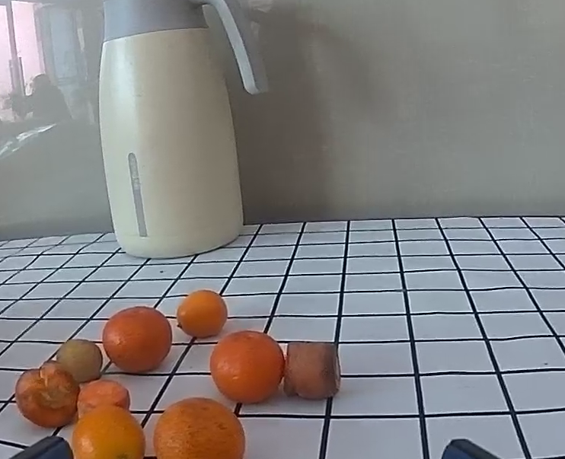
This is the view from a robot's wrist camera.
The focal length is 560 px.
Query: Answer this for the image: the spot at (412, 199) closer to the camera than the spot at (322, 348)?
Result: No.
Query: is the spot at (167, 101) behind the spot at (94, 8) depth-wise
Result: No.
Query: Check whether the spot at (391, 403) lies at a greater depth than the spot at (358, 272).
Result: No.
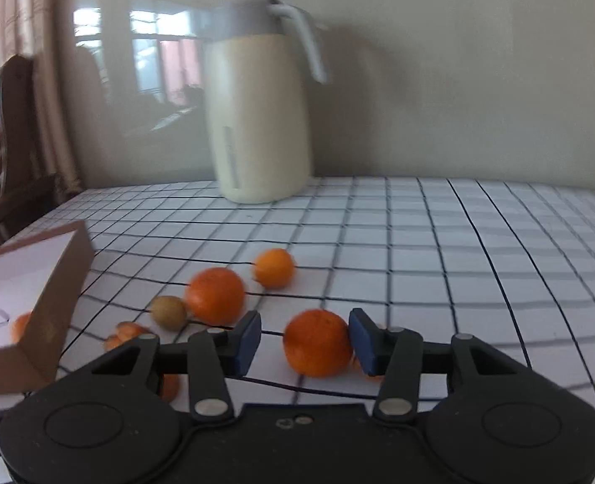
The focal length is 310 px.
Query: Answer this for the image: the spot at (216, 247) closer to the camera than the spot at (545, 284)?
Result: No.
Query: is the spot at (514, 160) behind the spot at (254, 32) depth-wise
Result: Yes.
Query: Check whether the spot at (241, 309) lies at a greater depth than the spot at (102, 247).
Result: No.
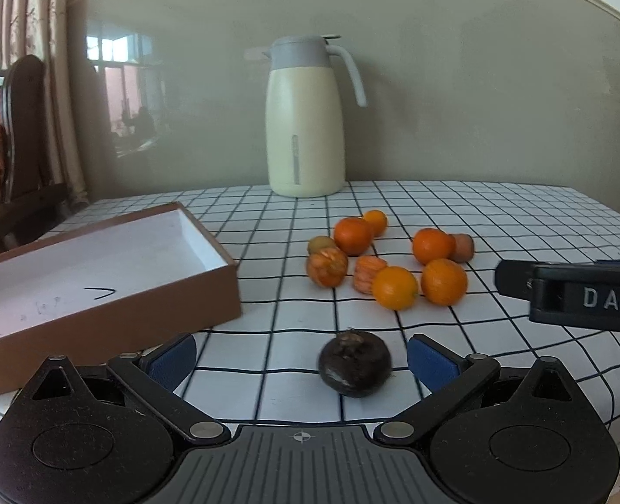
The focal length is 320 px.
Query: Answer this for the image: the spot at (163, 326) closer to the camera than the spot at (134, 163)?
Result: Yes.
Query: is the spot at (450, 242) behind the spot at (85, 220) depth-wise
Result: No.
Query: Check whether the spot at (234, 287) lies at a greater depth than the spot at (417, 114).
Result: No.
